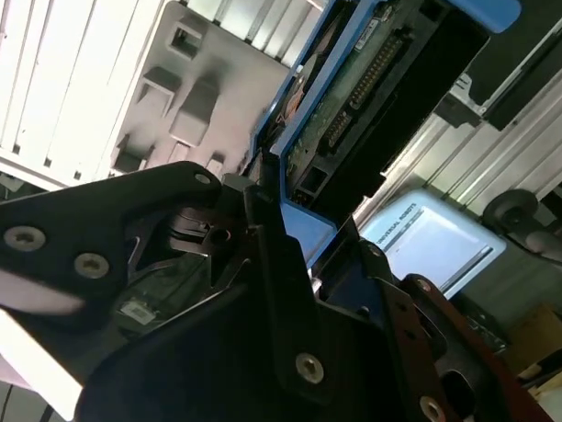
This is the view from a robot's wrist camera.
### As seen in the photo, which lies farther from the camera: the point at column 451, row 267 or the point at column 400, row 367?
the point at column 451, row 267

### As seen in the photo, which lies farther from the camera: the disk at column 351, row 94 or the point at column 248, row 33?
the point at column 248, row 33

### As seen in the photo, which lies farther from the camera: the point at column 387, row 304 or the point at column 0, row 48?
the point at column 0, row 48

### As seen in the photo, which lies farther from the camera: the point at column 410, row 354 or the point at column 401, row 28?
the point at column 401, row 28

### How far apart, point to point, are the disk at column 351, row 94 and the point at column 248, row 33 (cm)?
~34.2 centimetres

